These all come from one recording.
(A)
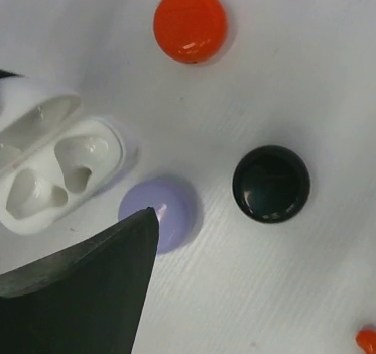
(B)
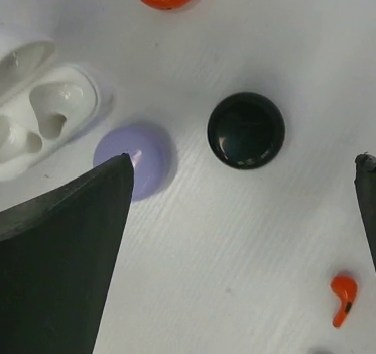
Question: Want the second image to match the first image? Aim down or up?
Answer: up

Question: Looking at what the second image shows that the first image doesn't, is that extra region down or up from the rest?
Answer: down

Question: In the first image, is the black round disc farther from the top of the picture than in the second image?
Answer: yes

